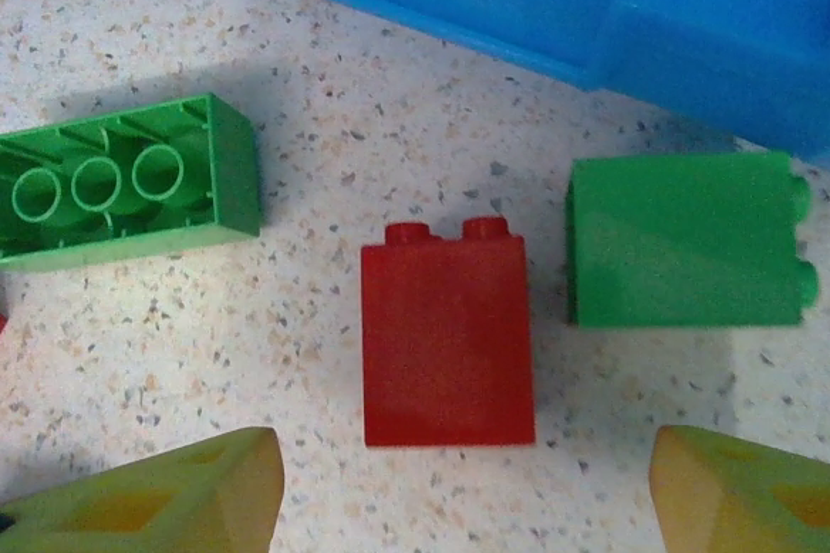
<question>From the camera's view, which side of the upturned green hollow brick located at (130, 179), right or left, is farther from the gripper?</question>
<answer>left</answer>
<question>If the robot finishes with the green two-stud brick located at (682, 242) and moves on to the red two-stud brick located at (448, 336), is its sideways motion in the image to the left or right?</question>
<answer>left</answer>
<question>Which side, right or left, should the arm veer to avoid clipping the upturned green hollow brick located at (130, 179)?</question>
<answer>right</answer>
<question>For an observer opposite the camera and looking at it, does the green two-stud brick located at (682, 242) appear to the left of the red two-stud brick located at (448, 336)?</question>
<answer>yes</answer>
